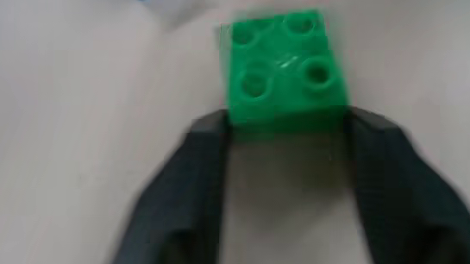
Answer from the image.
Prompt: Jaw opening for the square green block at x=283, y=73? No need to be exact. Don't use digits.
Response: twenty-nine millimetres

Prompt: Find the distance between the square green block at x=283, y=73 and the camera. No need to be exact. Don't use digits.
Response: eighty-nine millimetres

